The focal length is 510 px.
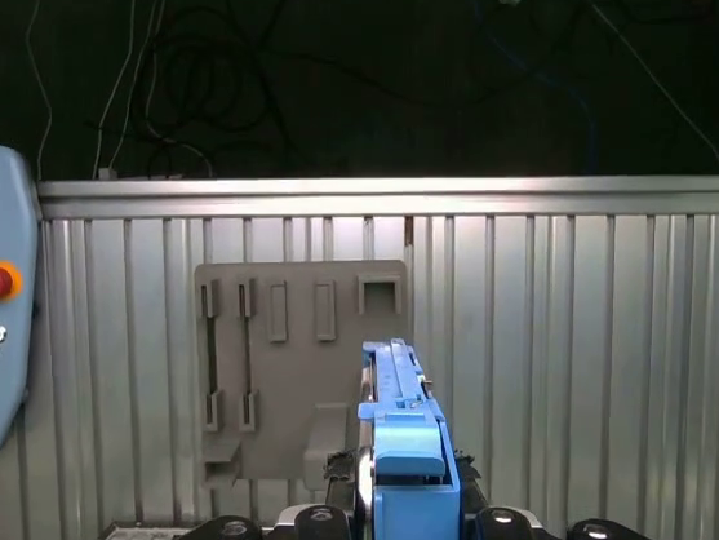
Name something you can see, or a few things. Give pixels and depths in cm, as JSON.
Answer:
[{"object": "ribbed metal table", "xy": [594, 352], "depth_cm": 50.3}, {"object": "grey holder plate", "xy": [291, 364], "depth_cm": 49.8}, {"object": "disk", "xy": [403, 447], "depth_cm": 12.7}]

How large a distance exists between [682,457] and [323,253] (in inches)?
16.40

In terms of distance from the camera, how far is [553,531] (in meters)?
0.51

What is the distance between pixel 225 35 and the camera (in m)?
1.30

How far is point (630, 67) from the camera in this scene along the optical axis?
4.161 feet

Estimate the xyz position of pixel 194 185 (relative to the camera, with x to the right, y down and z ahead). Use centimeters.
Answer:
(-16.1, -8.2, 49.9)

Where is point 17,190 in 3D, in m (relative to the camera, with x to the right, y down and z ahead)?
(-0.314, -0.073, 0.467)

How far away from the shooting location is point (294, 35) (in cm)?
128.4

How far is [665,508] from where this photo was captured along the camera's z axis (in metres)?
0.51

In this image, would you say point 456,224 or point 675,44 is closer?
point 456,224

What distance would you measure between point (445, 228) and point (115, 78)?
1.20 m

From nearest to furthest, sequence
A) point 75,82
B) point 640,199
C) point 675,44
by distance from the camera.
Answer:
1. point 640,199
2. point 675,44
3. point 75,82

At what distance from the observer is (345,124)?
129.8cm

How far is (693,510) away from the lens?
508 millimetres

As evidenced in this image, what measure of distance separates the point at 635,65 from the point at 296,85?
33.49 inches

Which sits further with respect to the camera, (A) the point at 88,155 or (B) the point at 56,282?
(A) the point at 88,155

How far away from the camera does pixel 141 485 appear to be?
1.703 ft

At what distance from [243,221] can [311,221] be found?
0.223ft
